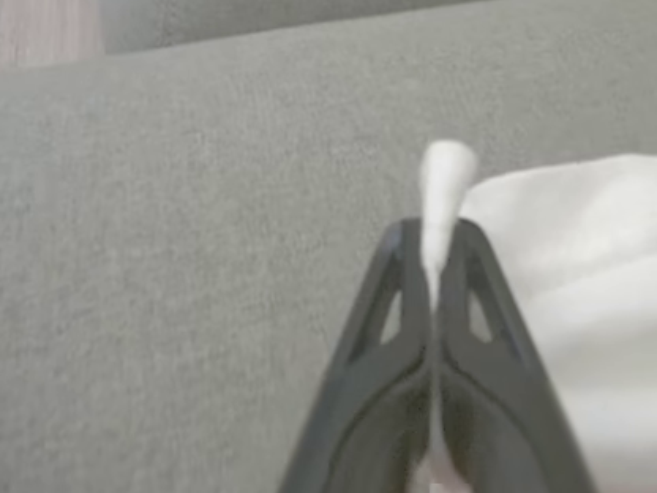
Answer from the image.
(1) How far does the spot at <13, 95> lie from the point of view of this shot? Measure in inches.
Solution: 12.3 in
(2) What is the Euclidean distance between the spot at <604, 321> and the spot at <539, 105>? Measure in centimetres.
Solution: 17.0 cm
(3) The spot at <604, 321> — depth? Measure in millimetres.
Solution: 117 mm
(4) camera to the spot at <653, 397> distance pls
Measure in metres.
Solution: 0.119 m
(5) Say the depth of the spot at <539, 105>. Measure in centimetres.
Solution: 27.1 cm
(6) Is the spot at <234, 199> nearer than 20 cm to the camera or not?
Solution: No
